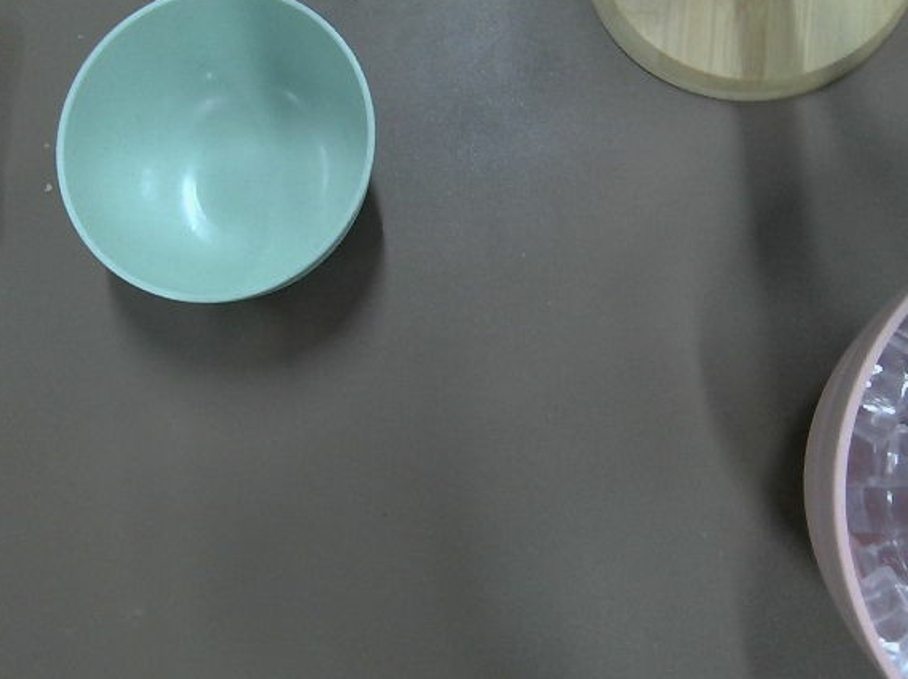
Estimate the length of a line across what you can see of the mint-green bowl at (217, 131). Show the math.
Physical size: about 13.4 cm
Opposite edges: (58, 144), (374, 144)
Size in the image = 374 - 58 = 316 px
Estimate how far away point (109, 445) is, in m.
0.352
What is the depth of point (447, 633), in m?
0.329
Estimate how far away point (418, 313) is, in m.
0.343
